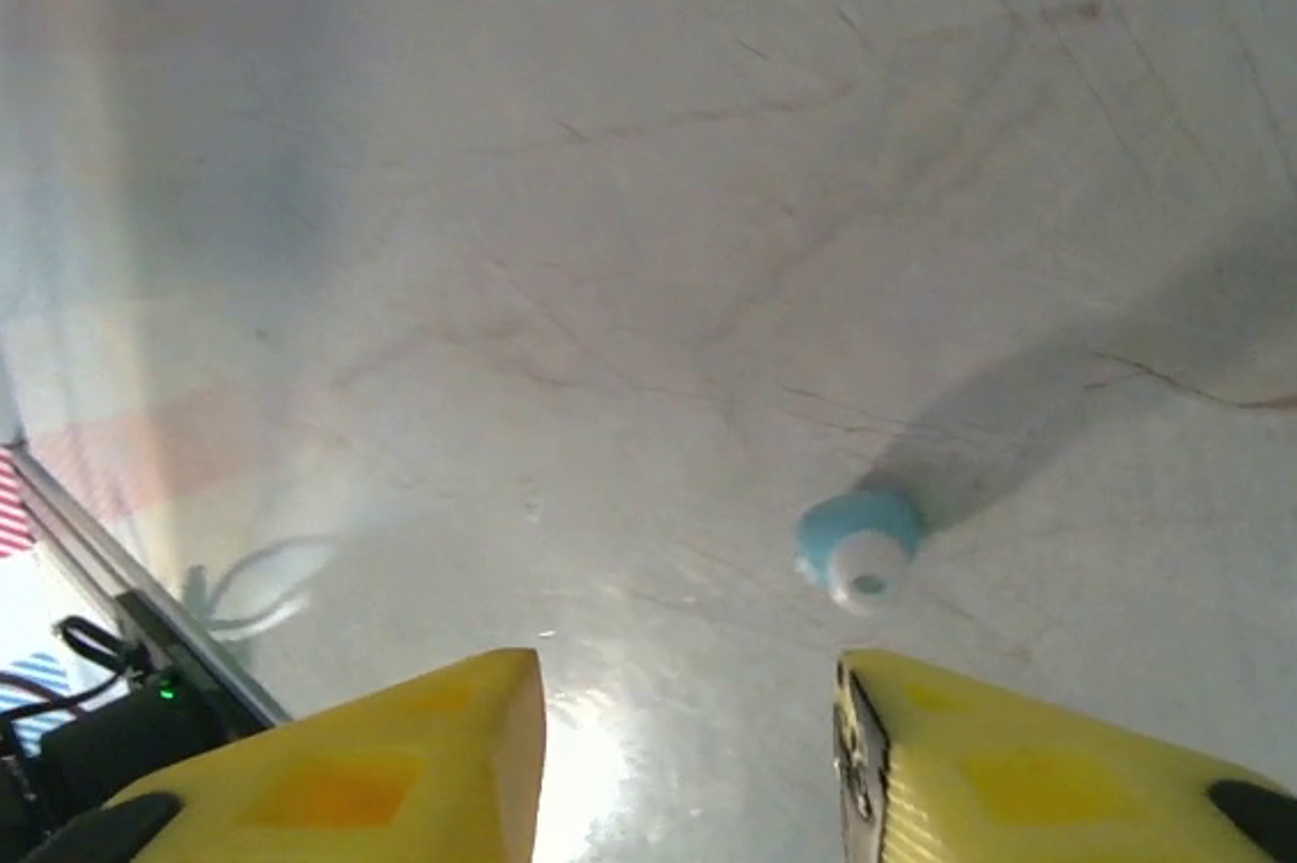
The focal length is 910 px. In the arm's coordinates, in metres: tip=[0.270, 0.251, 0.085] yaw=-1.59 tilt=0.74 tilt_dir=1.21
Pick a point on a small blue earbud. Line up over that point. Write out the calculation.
Small blue earbud: at (859, 545)
Where the gripper would land: (961, 501)
Offset right in the image ~ -0.009 m
Offset up in the image ~ -0.003 m
Image right, in the arm's axes = (cos(yaw), sin(yaw)) = (cos(-1.59), sin(-1.59)) = (-0.019, -1.000)
Image up, in the arm's axes = (-sin(yaw), cos(yaw)) = (1.000, -0.019)
Move = offset right * image right + offset up * image up = -0.009 * (-0.019, -1.000) + (-0.003) * (1.000, -0.019) = (-0.003, 0.009) m
New position = tip + move = (0.270, 0.251) + (-0.003, 0.009) = (0.267, 0.260) m
Distance to move = sqrt((-0.003)**2 + 0.009**2) = 0.009 m
Already lined up (within 0.02 m)? 0.009 < 0.02, so yes
